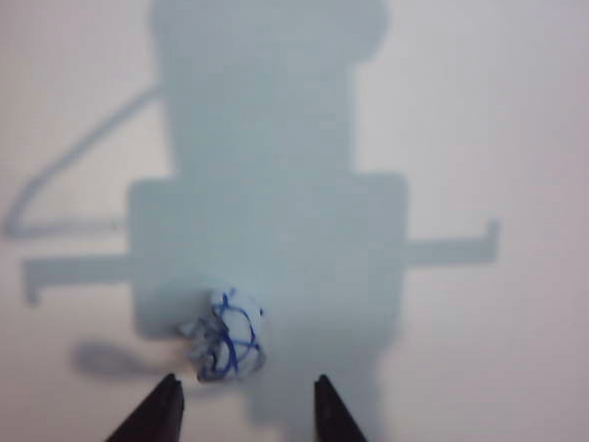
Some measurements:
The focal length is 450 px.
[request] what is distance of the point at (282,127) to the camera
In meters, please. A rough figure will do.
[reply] The point at (282,127) sits 0.18 m from the camera.
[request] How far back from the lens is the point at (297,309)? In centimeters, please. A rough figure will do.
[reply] Along the camera's viewing axis, the point at (297,309) is 19 cm out.
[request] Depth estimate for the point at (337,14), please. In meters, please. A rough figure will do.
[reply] In camera coordinates, the point at (337,14) has a depth of 0.17 m.
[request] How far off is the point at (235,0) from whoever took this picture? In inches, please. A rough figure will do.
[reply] The distance between the lens and the point at (235,0) is 7 in.
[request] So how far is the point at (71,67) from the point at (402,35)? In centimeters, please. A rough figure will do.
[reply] The point at (402,35) lies at a distance from the point at (71,67) of about 13 cm.
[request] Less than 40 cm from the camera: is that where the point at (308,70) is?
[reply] Yes
